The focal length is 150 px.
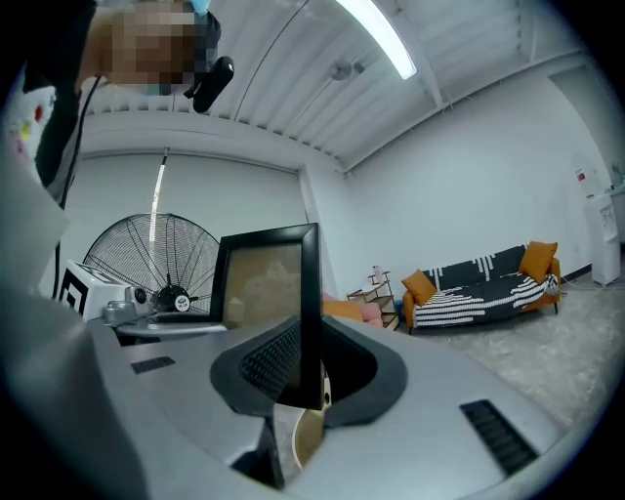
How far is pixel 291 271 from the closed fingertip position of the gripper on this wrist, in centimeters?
3.6

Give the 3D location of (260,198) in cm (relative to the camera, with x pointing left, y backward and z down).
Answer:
(62.8, -162.8, -56.1)

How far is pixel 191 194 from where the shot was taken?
115.3cm

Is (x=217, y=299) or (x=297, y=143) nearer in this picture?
(x=217, y=299)

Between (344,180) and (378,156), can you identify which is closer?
(378,156)

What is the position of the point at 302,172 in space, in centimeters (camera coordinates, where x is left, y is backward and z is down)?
(17.2, -206.6, -111.2)

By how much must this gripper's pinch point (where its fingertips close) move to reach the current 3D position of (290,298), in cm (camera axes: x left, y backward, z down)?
(1.2, -0.7, -1.1)

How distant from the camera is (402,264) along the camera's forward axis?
2.012 m

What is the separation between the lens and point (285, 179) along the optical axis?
1969 mm

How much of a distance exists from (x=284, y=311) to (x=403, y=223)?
2.338m

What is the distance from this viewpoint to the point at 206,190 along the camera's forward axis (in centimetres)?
125.6

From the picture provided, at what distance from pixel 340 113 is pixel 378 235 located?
189.0cm

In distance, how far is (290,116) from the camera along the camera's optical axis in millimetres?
1466

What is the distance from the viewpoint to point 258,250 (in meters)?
0.129

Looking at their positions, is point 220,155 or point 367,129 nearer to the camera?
point 220,155

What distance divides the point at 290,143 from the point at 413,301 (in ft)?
8.403

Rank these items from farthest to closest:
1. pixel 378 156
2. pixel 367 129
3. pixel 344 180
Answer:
pixel 344 180 → pixel 378 156 → pixel 367 129

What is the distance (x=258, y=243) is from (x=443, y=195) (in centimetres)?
233.6

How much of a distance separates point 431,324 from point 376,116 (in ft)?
8.966

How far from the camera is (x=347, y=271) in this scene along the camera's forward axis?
1871mm

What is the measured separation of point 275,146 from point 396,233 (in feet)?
6.901

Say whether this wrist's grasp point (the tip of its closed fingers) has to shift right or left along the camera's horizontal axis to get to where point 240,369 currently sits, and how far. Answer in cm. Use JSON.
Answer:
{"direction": "left", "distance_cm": 2.1}

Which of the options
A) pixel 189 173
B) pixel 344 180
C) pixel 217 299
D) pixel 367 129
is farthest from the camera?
pixel 344 180

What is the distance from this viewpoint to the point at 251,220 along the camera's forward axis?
149.3 centimetres

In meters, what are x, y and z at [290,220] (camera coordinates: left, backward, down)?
(0.291, -1.814, -0.329)

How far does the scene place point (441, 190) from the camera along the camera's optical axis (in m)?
1.520

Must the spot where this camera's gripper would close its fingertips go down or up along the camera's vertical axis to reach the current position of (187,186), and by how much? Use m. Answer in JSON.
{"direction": "up", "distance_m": 0.655}
